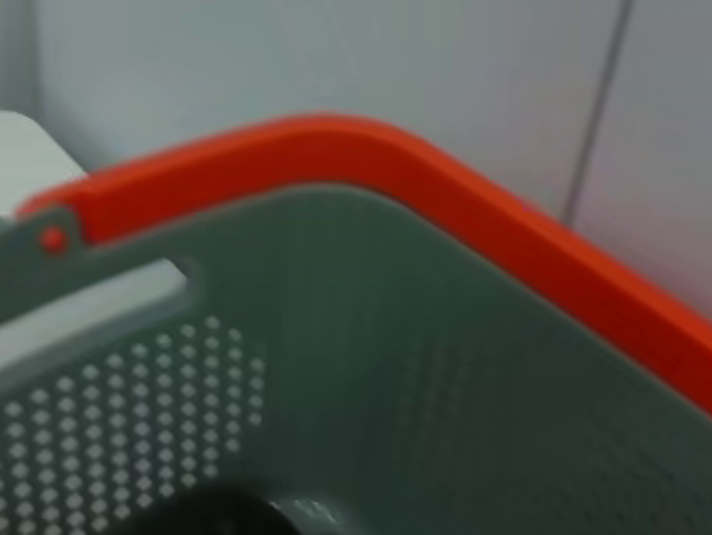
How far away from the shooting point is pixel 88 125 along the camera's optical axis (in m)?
0.737

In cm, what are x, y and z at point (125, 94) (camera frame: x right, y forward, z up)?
(-13.0, 68.5, 9.7)

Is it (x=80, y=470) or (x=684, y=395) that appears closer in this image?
(x=684, y=395)

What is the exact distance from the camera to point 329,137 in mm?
426

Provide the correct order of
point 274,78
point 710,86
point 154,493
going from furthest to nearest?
point 274,78 > point 154,493 > point 710,86

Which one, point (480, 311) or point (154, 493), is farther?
point (154, 493)

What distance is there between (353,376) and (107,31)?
0.937 ft

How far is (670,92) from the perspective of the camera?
1.246 ft

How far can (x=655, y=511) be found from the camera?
0.408 m

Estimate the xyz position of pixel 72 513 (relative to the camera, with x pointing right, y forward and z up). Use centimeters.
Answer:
(-10.6, 46.3, -9.1)

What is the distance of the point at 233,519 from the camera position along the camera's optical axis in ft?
1.543

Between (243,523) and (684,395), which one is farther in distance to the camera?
(243,523)

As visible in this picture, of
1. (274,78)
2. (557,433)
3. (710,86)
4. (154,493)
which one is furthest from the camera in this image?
(274,78)

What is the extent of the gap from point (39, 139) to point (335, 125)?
350 mm

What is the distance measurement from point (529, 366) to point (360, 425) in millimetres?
106

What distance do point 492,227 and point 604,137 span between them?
47 millimetres

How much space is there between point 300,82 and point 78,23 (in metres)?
0.218

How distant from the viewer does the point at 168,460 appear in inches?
19.08

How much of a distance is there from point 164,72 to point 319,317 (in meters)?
0.221

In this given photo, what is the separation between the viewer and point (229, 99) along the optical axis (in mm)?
594

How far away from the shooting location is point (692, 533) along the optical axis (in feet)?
1.314

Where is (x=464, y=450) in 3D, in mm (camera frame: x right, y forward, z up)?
(40, 468, -67)

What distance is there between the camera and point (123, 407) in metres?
0.452
